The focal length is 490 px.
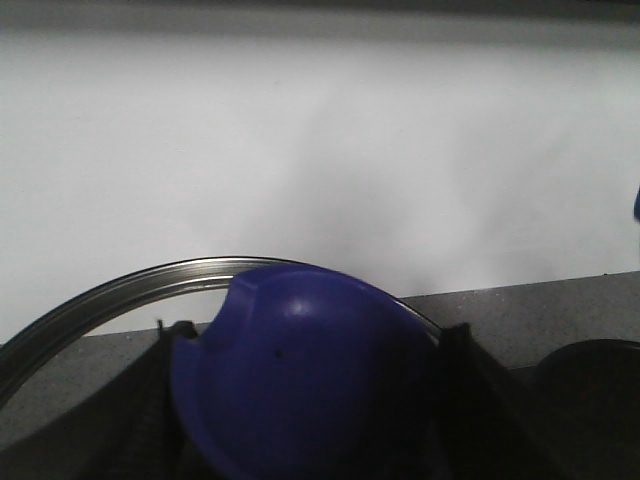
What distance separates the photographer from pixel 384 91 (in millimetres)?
364

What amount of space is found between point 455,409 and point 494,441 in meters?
0.017

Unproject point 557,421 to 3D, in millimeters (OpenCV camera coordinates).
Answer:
(36, 31, 76)

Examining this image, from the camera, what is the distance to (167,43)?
12.04 inches

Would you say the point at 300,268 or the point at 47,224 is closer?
the point at 300,268

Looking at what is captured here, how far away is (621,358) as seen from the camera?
293 mm

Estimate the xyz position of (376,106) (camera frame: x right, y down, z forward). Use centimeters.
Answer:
(4.2, -8.5, 36.9)

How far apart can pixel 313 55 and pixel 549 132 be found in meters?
0.225

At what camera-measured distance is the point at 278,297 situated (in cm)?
11.9

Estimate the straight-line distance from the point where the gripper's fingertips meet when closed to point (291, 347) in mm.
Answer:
7

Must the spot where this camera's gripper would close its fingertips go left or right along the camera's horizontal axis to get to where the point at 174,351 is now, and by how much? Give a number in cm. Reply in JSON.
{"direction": "left", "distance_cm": 2.7}

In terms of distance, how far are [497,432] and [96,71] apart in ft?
1.001

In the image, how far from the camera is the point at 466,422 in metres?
0.094

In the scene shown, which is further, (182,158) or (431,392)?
(182,158)

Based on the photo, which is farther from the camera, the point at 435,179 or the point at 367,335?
the point at 435,179

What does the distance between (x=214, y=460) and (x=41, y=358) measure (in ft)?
0.292

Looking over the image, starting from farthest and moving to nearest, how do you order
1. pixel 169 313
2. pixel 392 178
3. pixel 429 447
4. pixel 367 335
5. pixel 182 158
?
pixel 169 313
pixel 392 178
pixel 182 158
pixel 367 335
pixel 429 447

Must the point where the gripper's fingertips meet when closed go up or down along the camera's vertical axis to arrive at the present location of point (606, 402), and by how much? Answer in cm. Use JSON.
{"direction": "down", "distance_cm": 7.2}

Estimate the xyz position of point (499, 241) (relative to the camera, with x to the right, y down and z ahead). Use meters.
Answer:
(0.179, 0.021, 0.494)

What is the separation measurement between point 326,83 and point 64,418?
305 millimetres

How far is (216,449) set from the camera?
0.088 m

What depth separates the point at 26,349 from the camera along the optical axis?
0.145m

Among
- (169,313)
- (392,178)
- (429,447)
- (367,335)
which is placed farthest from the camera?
(169,313)

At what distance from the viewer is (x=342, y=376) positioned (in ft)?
0.376

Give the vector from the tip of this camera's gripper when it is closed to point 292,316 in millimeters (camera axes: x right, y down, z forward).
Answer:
(-6, -10, 4)

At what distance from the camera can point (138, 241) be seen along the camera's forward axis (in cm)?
38.4

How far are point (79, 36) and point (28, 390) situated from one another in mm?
269
